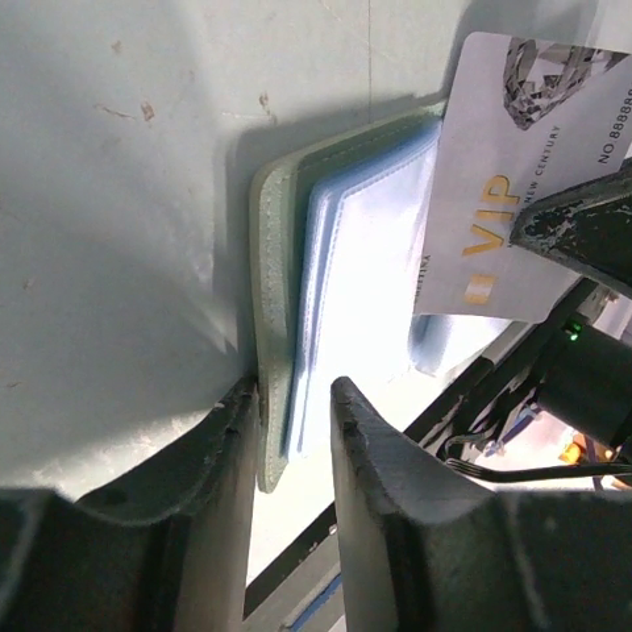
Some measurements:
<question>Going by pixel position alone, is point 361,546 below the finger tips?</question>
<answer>yes</answer>
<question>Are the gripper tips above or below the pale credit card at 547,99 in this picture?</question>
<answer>below</answer>
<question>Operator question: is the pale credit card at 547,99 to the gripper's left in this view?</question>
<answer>no</answer>
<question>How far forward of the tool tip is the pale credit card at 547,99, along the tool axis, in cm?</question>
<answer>approximately 6 centimeters</answer>
